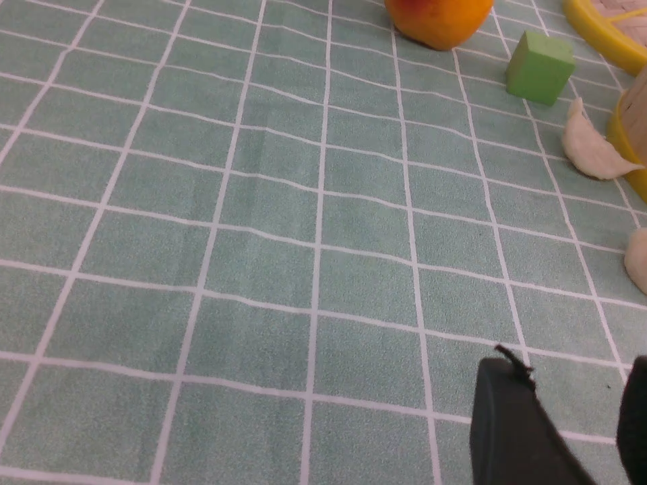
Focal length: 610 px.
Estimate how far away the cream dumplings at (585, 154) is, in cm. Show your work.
Physical size ≈ 2.6 cm
Edge pixels: (574, 165), (605, 137)
Size in pixels = √((605 − 574)² + (165 − 137)²) = 42 px
Depth = focal length × physical size ÷ size in pixels = 610 × 2.6 ÷ 42 = 37.8 cm
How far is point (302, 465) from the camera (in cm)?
20.5
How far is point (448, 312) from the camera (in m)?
0.28
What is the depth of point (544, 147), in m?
0.41
